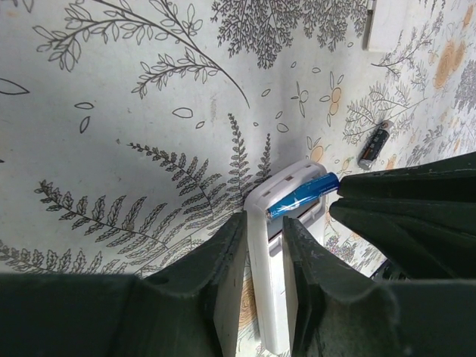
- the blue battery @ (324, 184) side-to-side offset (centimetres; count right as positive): 3.0
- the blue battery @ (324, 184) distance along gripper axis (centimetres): 2.9
